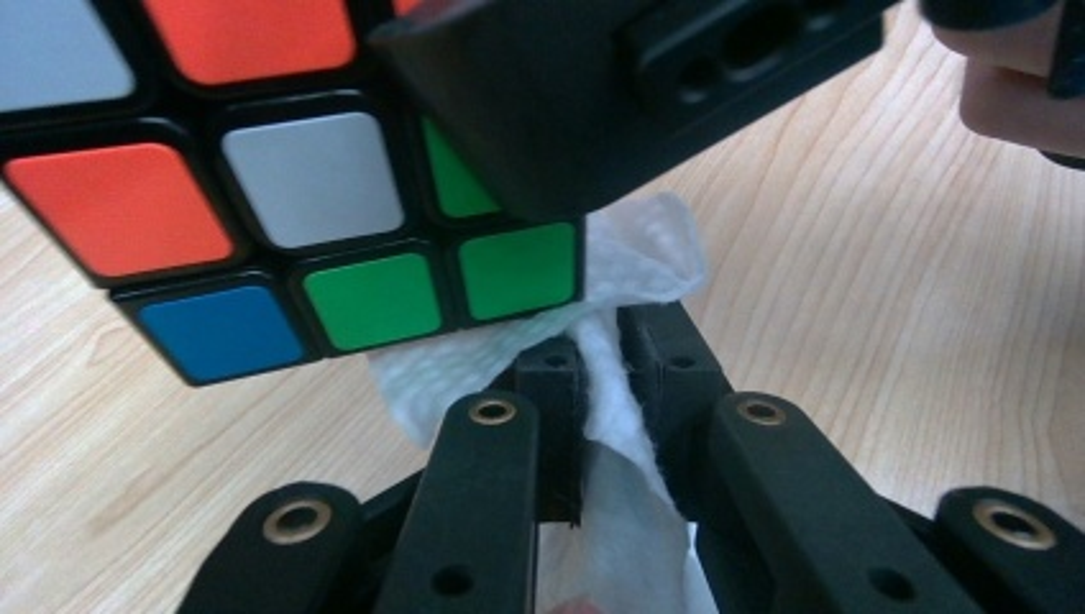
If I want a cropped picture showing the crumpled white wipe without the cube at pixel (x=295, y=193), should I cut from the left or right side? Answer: left
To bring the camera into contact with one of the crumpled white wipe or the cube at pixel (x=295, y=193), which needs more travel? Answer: the crumpled white wipe
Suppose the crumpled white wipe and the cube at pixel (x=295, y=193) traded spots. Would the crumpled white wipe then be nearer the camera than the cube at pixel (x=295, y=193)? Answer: yes
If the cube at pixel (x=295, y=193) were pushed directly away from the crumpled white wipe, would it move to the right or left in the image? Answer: left
